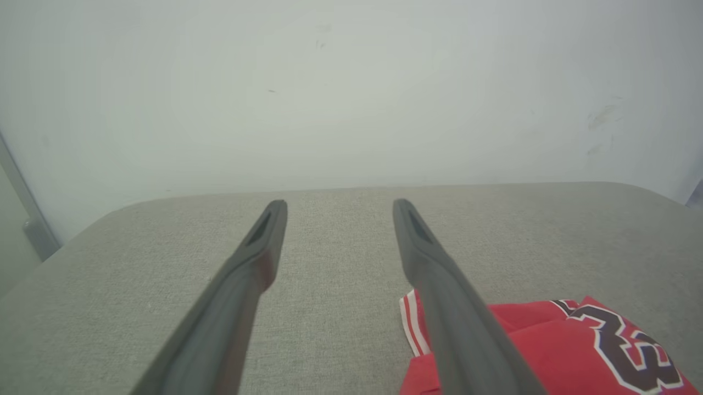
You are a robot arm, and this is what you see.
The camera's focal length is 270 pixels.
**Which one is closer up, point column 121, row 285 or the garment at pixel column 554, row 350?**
garment at pixel column 554, row 350

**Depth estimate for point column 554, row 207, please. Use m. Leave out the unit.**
0.441

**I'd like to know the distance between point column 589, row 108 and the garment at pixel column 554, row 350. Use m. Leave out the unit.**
0.758

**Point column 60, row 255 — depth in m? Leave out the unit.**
0.342

